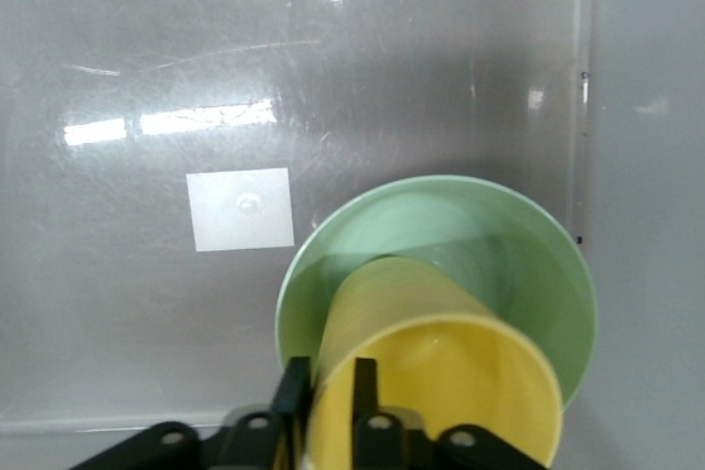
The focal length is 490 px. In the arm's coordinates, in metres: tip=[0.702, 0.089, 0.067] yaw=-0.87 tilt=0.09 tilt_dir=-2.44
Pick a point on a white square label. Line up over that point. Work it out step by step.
White square label: at (240, 209)
Going straight down, the gripper lands at: (330, 406)
Offset right in the picture ≈ -0.043 m
Offset up in the picture ≈ 0.058 m
Picture right, in the arm's axes = (cos(yaw), sin(yaw)) = (cos(-0.87), sin(-0.87)) = (0.645, -0.764)
Picture up, in the arm's axes = (-sin(yaw), cos(yaw)) = (0.764, 0.645)
Move = offset right * picture right + offset up * picture up = -0.043 * (0.645, -0.764) + 0.058 * (0.764, 0.645) = (0.017, 0.070) m
New position = tip + move = (0.702, 0.089) + (0.017, 0.070) = (0.719, 0.159) m
Length of the move = sqrt(0.017^2 + 0.070^2) = 0.072 m
Lined up already (within 0.02 m)? 0.072 >= 0.02, so no
